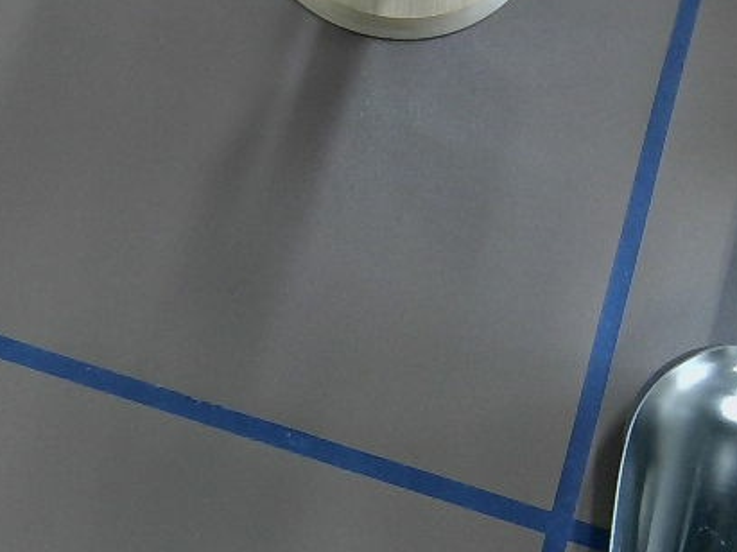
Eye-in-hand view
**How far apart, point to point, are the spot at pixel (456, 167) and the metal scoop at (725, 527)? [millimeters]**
192 mm.

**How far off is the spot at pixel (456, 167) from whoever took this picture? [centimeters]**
39.9 cm.

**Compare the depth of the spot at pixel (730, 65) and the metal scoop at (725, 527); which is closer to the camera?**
The metal scoop at (725, 527).

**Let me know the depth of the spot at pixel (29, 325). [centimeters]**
36.2 cm.

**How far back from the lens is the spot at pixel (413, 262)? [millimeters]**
387 mm.

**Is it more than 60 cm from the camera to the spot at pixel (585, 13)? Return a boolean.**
False

